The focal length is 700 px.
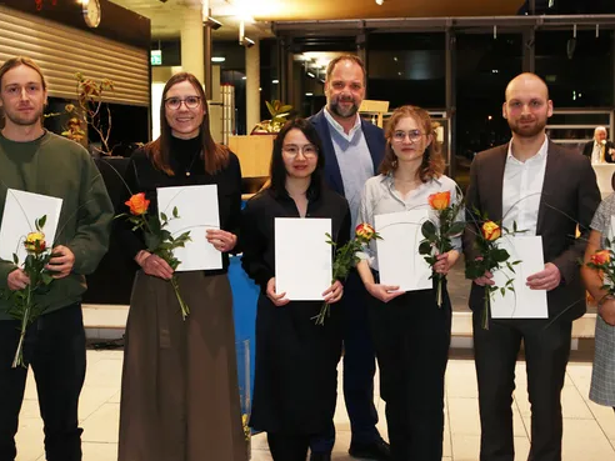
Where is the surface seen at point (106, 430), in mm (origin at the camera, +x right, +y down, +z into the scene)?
(-1061, 1058, 3754)

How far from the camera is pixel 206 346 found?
2.66 metres

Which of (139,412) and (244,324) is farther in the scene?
(244,324)

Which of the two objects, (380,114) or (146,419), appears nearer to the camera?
(146,419)

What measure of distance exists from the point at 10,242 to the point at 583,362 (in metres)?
3.92

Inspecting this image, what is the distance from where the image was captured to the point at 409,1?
1085cm

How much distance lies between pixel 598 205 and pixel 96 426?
109 inches

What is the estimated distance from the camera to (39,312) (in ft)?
7.98

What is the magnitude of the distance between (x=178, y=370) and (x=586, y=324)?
3370 mm

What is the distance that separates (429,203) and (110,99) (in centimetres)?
621

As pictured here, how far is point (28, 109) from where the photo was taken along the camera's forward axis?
2.44 m

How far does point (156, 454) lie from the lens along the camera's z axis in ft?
8.84

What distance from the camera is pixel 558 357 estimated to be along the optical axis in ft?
8.35

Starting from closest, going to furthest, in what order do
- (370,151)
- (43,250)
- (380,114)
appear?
(43,250), (370,151), (380,114)

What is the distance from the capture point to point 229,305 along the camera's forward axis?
2708 mm

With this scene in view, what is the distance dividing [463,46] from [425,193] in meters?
11.4

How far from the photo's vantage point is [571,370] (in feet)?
15.4

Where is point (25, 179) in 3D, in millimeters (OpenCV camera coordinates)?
(-977, -178, 2467)

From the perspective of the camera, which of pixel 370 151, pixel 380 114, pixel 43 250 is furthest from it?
pixel 380 114

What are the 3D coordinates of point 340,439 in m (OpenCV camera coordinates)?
(0.17, 1.06, 3.56)

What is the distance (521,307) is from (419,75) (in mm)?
11453

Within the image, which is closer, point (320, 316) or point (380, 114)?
point (320, 316)

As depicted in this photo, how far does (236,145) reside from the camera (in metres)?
4.98
